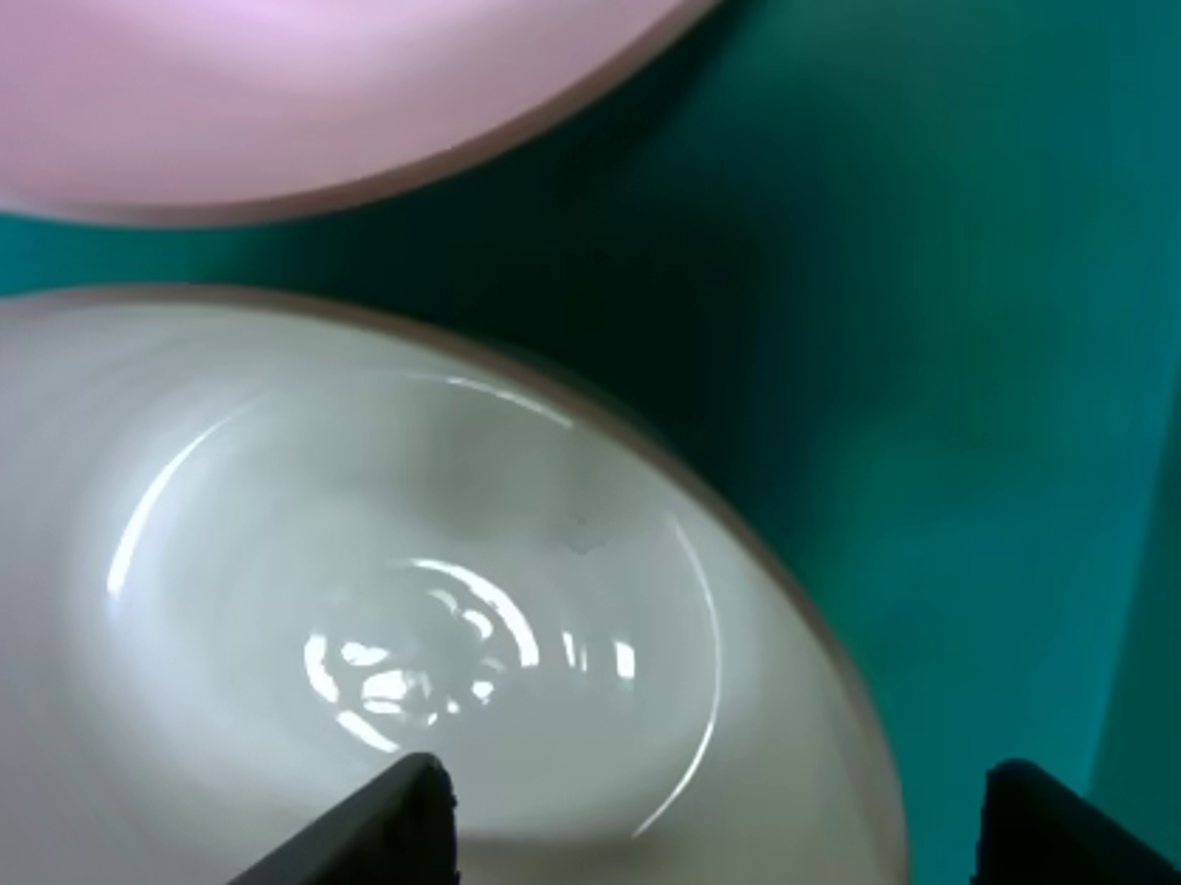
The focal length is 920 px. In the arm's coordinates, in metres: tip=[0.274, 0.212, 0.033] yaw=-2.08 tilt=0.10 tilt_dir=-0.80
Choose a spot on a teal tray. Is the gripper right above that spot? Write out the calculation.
Teal tray: pixel (956, 246)
Going straight down, the gripper lands at: (705, 618)
Offset right in the image ~ 0.032 m
Offset up in the image ~ 0.053 m
Image right, in the arm's axes = (cos(yaw), sin(yaw)) = (cos(-2.08), sin(-2.08)) = (-0.487, -0.873)
Image up, in the arm's axes = (-sin(yaw), cos(yaw)) = (0.873, -0.487)
Move = offset right * image right + offset up * image up = 0.032 * (-0.487, -0.873) + 0.053 * (0.873, -0.487) = (0.031, -0.054) m
Target = tip + move = (0.274, 0.212) + (0.031, -0.054) = (0.305, 0.158) m
Distance to move = sqrt(0.031**2 + (-0.054)**2) = 0.062 m
Lined up (within 0.02 m)? 0.062 >= 0.02, so no
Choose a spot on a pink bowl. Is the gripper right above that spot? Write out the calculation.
Pink bowl: pixel (412, 66)
Going straight down, the gripper lands at: (705, 618)
Offset right in the image ~ -0.033 m
Offset up in the image ~ 0.074 m
Image right, in the arm's axes = (cos(yaw), sin(yaw)) = (cos(-2.08), sin(-2.08)) = (-0.487, -0.873)
Image up, in the arm's axes = (-sin(yaw), cos(yaw)) = (0.873, -0.487)
Move = offset right * image right + offset up * image up = -0.033 * (-0.487, -0.873) + 0.074 * (0.873, -0.487) = (0.081, -0.007) m
Target = tip + move = (0.274, 0.212) + (0.081, -0.007) = (0.355, 0.205) m
Distance to move = sqrt(0.081**2 + (-0.007)**2) = 0.081 m
Lined up (within 0.02 m)? 0.081 >= 0.02, so no
